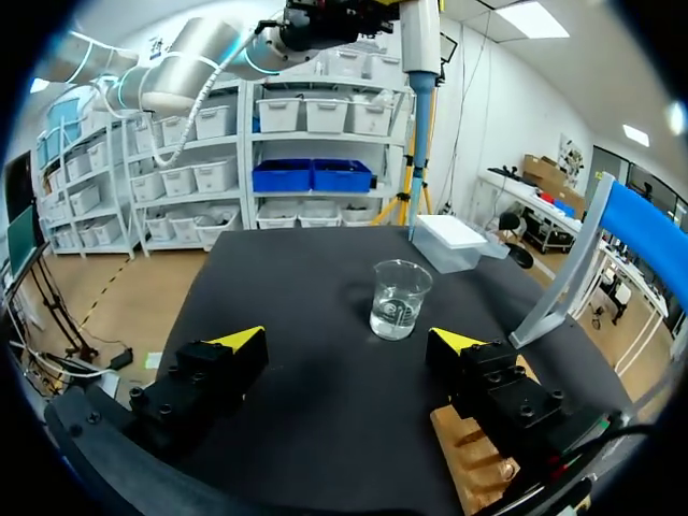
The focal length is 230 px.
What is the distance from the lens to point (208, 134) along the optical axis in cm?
126.2

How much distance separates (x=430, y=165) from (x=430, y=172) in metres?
0.08

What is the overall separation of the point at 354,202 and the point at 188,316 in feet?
6.52

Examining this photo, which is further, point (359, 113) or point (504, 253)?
point (359, 113)

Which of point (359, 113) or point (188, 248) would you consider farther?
point (188, 248)

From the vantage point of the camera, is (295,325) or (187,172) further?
(187,172)

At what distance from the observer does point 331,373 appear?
0.722 ft

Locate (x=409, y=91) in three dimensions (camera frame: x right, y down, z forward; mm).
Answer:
(432, -1138, 1294)

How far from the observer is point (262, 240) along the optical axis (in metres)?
0.46

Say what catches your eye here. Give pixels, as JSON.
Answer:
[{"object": "rack", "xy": [477, 457]}]

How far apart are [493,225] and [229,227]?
275.5 cm

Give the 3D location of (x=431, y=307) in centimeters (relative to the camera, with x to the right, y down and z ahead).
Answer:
(12.5, 8.6, 31.8)

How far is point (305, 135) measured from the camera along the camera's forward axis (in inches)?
53.82

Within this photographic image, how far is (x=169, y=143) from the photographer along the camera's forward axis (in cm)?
120.8

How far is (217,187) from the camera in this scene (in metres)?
1.46

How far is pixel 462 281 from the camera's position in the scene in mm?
379

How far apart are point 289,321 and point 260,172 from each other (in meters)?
1.39

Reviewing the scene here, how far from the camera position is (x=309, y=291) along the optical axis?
33.5 centimetres
